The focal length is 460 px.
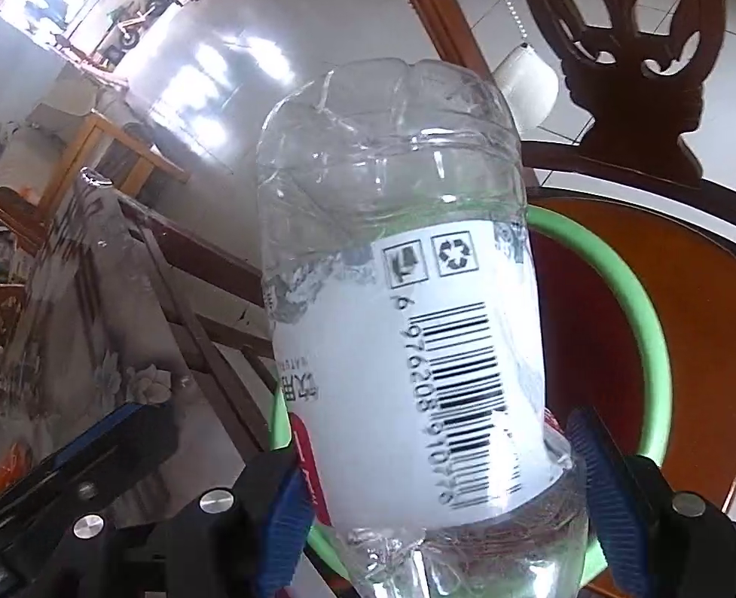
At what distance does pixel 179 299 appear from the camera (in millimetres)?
444

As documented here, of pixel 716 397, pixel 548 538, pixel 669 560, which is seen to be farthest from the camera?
pixel 716 397

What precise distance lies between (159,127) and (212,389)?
2.916 m

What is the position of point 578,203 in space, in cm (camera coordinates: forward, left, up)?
(51.0, -25.1, 11.7)

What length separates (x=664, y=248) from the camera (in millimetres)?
431

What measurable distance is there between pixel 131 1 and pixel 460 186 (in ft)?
18.877

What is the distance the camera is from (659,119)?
0.326 m

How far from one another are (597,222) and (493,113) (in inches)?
18.60

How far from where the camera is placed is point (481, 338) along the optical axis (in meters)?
0.075

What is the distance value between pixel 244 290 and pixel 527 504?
0.903 meters

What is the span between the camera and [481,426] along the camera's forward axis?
73mm

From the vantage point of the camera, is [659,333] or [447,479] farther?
[659,333]

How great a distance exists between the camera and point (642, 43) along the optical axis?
0.272 metres

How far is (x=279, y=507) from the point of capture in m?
0.079

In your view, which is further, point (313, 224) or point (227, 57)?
point (227, 57)

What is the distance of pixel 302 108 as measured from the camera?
0.084 metres

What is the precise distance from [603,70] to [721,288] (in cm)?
26.2

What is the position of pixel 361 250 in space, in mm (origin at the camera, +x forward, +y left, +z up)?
(77, 1, 8)

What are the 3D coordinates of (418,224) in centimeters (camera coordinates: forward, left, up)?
(7.6, -0.8, 1.2)

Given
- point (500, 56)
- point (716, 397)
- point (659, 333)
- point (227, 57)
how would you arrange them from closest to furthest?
point (659, 333) → point (716, 397) → point (500, 56) → point (227, 57)

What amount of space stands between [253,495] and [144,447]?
0.231 feet

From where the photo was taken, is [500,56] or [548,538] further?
[500,56]

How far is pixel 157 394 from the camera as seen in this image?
301 mm
